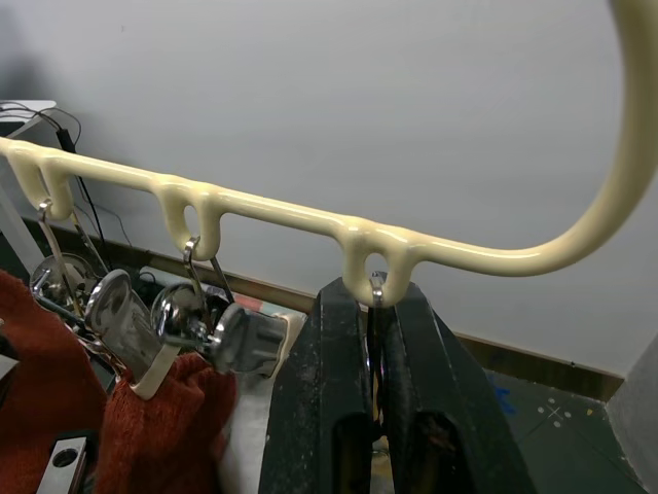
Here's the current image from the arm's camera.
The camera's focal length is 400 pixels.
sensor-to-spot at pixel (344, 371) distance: 65 millimeters
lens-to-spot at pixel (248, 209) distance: 79 millimeters
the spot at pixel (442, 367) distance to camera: 66 millimeters
